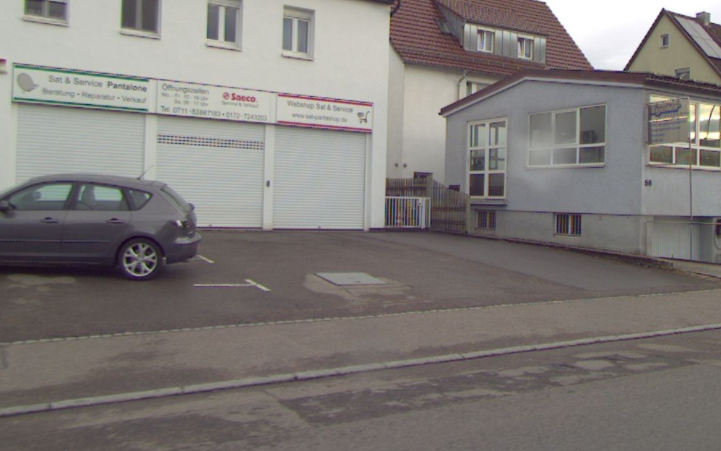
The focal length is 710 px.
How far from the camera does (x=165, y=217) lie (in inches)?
422

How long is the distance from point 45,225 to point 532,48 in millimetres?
27660

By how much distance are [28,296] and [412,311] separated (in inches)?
186

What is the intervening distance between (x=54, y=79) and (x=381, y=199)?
9.36 m

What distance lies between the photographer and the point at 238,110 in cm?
1883

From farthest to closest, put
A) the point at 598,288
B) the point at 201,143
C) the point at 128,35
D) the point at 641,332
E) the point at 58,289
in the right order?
the point at 201,143 > the point at 128,35 > the point at 598,288 > the point at 58,289 > the point at 641,332

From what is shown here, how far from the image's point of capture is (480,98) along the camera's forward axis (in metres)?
24.6

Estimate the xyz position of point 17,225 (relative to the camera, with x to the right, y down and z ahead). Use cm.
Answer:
(-485, -2, 1030)

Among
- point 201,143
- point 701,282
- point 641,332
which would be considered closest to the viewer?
point 641,332

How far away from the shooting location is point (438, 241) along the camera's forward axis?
53.4 ft

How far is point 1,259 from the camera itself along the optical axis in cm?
1077

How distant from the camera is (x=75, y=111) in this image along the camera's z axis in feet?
55.9

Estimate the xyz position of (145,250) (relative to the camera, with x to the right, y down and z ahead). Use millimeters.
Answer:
(-3168, 346, 10675)

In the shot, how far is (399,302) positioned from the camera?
9596 mm

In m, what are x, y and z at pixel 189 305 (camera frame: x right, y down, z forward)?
(-2.12, 0.95, 8.99)

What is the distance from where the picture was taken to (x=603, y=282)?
1200 cm

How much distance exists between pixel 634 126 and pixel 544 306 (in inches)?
435

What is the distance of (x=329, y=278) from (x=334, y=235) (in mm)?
5913

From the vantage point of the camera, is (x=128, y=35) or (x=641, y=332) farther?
(x=128, y=35)

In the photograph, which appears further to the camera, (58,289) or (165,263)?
(165,263)

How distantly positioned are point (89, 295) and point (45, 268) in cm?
179

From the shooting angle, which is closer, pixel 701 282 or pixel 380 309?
pixel 380 309

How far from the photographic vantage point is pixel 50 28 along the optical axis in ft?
54.2
